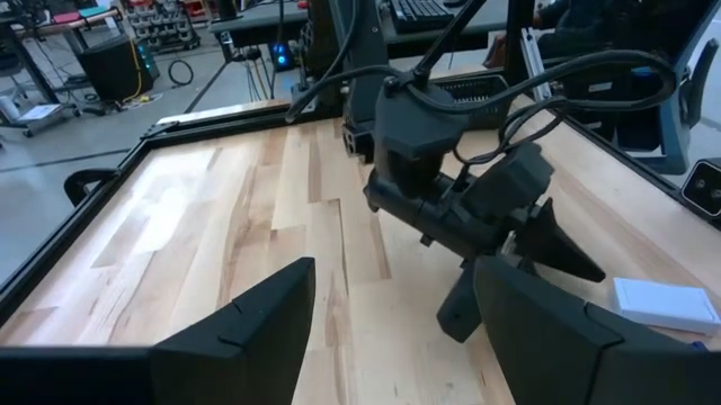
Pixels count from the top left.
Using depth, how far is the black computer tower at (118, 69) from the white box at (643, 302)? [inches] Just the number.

176.8

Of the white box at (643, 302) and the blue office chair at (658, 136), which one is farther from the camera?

blue office chair

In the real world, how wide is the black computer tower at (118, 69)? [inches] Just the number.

26.4

